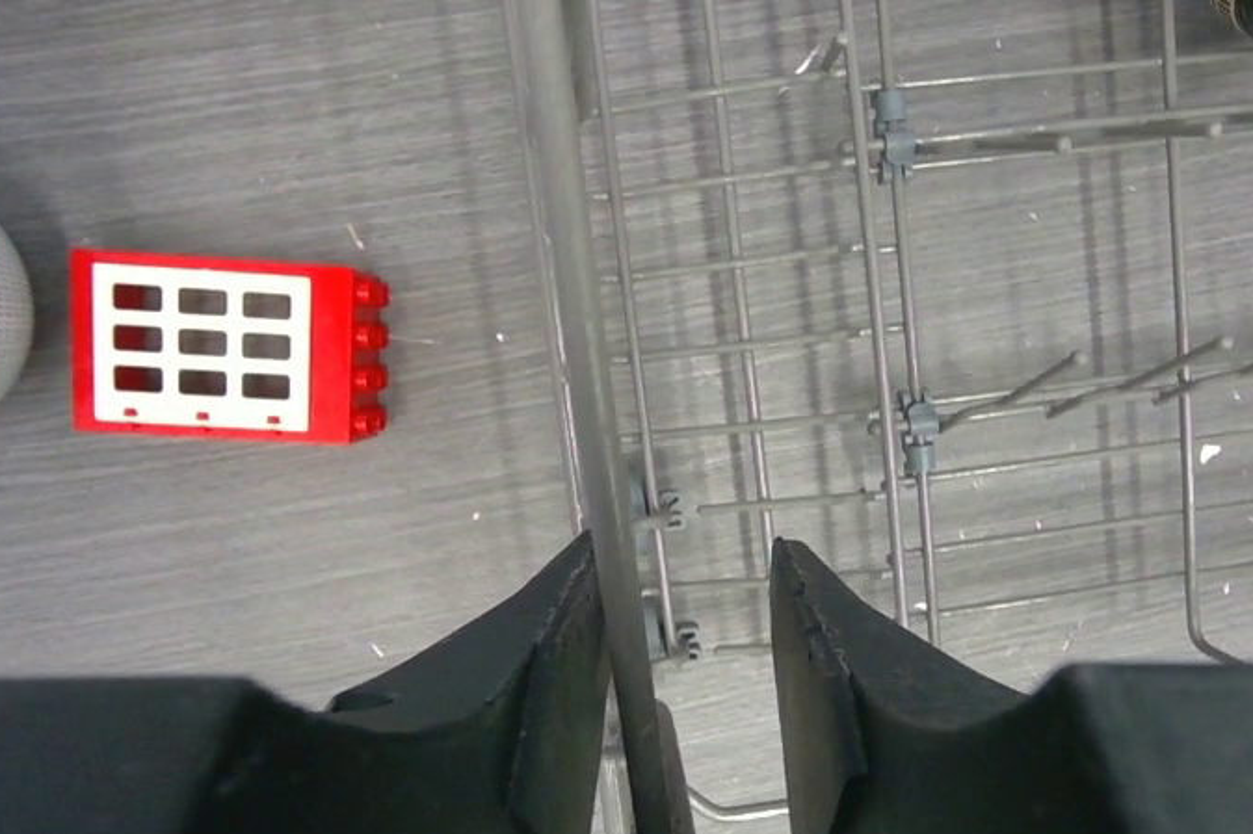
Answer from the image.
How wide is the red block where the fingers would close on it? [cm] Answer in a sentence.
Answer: A grasp on the red block requires a jaw opening of about 6.3 centimeters.
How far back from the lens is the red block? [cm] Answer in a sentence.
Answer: The red block is at a depth of 28.0 centimeters.
